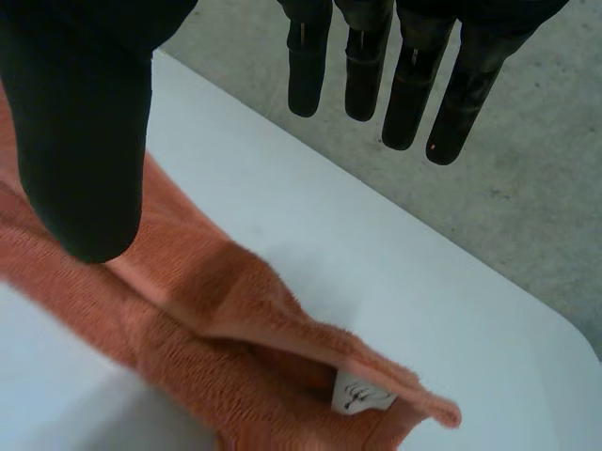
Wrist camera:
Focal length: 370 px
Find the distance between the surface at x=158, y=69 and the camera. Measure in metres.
Somewhere near 0.658 m.
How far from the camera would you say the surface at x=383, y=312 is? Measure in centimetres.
Somewhere near 39.5 cm.
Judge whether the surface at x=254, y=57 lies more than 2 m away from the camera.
no
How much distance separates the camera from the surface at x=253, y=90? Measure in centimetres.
69.6 cm, roughly.
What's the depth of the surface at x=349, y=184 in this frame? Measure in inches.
Somewhere near 24.9 in.
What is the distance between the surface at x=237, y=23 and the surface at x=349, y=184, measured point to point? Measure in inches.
The distance is about 14.2 in.
